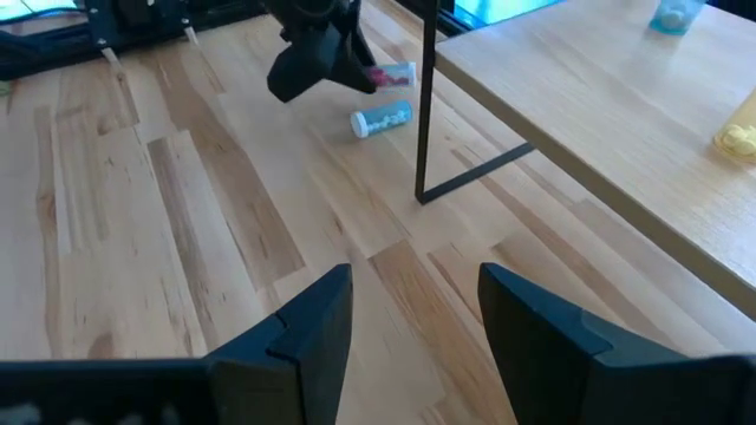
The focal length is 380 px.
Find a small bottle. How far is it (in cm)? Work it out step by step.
Pixel: (373, 119)
Edge pixels: (352, 126), (411, 111)
Size in the image = √((411 - 352)² + (126 - 111)²) = 61 px
Physical size ≈ 6.9 cm
Depth = focal length · physical size / size in the image = 380 · 6.9 / 61 = 43.0 cm
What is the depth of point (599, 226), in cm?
33.4
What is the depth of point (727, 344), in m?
0.27
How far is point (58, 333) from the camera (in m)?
0.28
